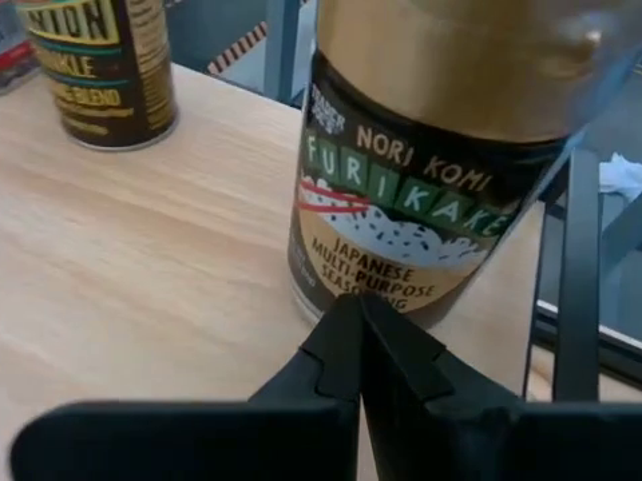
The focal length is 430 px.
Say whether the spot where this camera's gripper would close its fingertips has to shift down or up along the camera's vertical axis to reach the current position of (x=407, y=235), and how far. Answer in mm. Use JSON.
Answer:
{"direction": "up", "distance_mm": 19}

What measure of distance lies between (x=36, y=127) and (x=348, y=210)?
0.531 feet

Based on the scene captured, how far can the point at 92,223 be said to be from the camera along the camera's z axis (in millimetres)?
160

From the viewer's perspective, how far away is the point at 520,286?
0.17 m

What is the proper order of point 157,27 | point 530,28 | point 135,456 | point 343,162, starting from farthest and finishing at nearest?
point 157,27 → point 343,162 → point 530,28 → point 135,456

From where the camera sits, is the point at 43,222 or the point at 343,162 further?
the point at 43,222

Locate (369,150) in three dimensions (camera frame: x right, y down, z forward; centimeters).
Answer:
(0.9, -1.7, 8.4)

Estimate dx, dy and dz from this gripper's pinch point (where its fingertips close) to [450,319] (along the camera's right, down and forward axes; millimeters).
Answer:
(34, 10, 43)

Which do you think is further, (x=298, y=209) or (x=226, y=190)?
(x=226, y=190)

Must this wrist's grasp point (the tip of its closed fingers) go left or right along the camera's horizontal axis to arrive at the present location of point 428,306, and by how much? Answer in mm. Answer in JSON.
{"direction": "right", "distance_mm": 19}

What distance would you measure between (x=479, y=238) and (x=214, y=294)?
0.293 ft

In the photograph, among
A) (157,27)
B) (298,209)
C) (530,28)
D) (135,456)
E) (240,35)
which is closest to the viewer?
(135,456)

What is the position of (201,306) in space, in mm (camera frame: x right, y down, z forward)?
(-39, 22, 145)

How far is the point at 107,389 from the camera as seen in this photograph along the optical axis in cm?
12.5

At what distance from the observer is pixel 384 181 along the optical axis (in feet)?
0.28

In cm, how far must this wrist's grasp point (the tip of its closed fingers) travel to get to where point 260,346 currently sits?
4.4

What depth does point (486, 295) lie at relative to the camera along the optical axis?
16.1 centimetres

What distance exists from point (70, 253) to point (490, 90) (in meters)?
0.14

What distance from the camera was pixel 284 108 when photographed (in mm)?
215

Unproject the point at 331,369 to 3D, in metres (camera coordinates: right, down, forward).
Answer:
(0.002, 0.020, 0.067)

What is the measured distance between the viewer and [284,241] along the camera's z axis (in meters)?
0.17

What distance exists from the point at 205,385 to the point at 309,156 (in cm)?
7.5

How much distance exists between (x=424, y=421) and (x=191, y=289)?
10.4 cm

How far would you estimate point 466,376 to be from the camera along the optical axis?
0.07m

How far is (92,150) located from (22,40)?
0.205ft

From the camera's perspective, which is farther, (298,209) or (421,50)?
(298,209)

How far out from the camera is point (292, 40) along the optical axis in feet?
4.38
